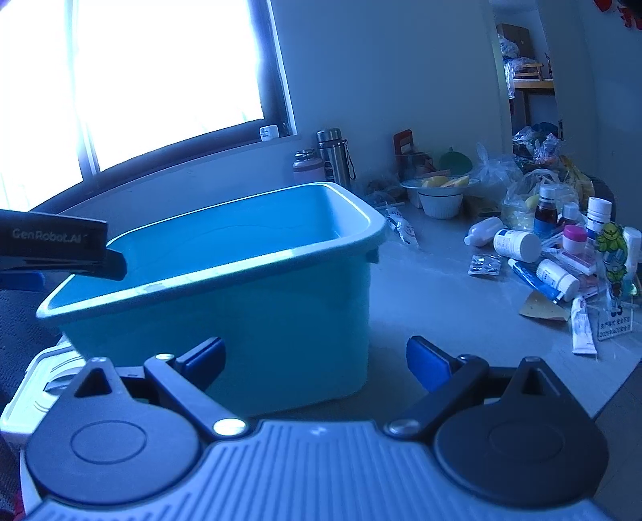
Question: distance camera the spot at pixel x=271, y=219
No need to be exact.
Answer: 38cm

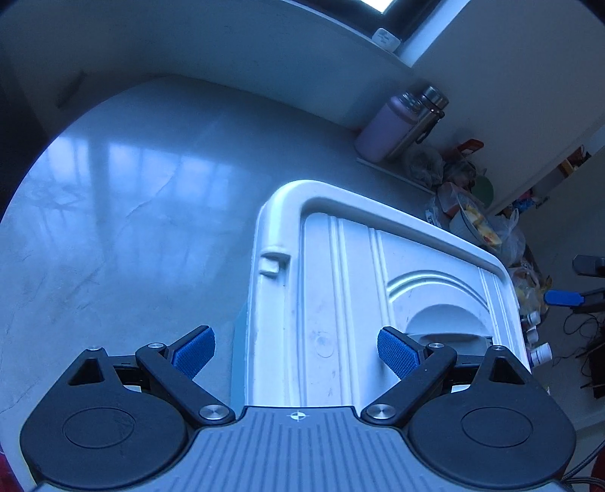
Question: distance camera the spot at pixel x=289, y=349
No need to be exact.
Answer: 13cm

